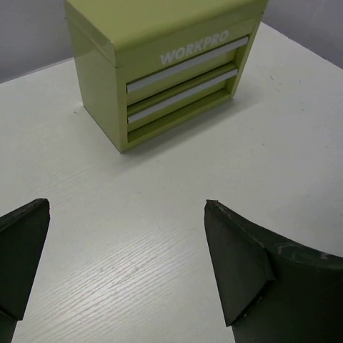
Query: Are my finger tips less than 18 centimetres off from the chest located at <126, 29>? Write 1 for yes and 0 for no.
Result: 0
